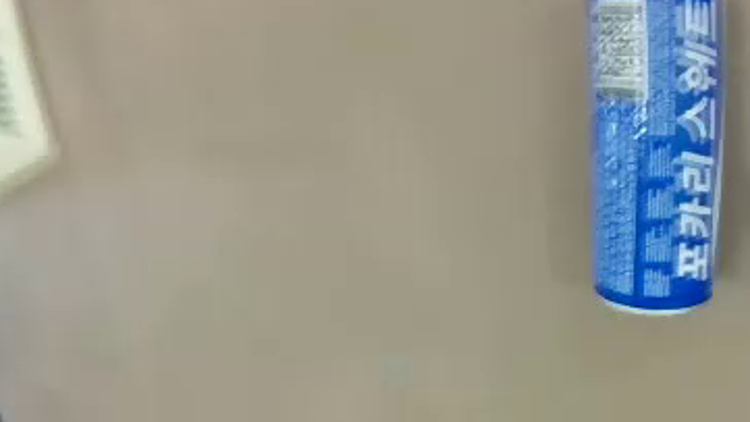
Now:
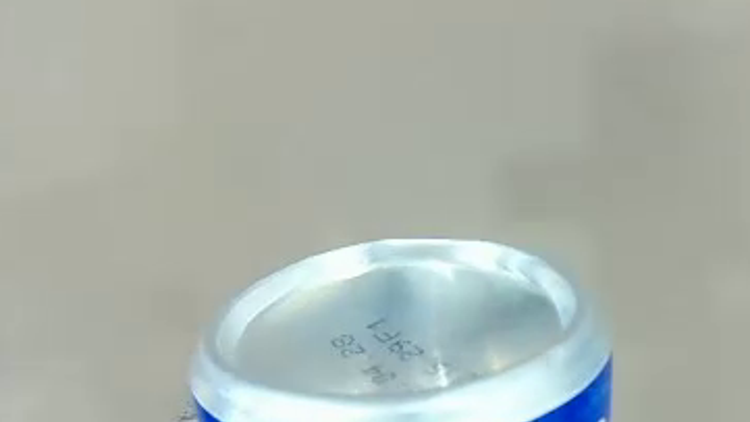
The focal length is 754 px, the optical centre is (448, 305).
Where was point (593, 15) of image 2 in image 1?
out of view
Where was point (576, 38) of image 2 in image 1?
out of view
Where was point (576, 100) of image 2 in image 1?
out of view
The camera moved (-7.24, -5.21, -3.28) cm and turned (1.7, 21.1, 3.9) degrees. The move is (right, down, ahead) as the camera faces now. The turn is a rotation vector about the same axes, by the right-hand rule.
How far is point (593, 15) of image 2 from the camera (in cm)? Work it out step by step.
Match in image 1: out of view, so can't triangulate
Depth by eye ≈ 30.7 cm
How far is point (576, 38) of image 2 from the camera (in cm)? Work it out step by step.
Match in image 1: out of view, so can't triangulate
Depth by eye ≈ 31.3 cm
